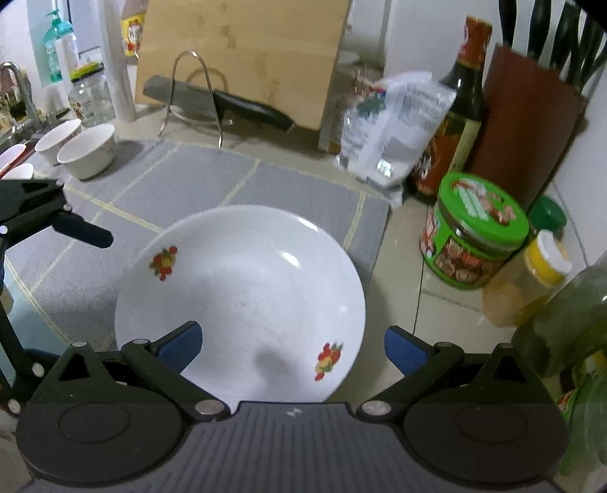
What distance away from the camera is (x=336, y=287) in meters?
0.211

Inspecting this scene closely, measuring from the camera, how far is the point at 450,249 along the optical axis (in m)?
0.236

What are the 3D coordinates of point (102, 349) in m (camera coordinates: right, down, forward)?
(-0.169, 0.079, 0.200)

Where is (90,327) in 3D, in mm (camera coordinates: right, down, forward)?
(-191, 64, 211)

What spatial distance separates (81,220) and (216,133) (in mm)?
308

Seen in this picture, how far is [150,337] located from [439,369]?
0.192 meters

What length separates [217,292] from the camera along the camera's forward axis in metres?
0.241

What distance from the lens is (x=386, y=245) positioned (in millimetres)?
288

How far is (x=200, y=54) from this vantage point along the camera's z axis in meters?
0.324

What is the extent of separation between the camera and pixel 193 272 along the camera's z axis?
236mm

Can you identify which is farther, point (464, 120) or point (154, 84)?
point (154, 84)

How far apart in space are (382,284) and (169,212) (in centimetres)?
24.7

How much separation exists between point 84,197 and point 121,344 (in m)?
0.285

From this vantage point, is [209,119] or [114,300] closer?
[114,300]

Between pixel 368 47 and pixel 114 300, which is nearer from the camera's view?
pixel 114 300

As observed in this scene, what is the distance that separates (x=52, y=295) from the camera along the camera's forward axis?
226 millimetres

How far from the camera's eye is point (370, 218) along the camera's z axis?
1.011 ft

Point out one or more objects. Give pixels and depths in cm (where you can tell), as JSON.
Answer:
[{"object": "black-handled knife", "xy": [243, 110], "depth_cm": 33.2}, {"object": "wire rack", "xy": [209, 85]}, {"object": "plastic bag", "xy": [391, 129], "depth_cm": 28.4}, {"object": "top plate", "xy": [243, 296], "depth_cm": 24.1}, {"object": "dark sauce bottle", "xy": [459, 114], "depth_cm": 23.0}, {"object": "knife block", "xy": [531, 125]}]
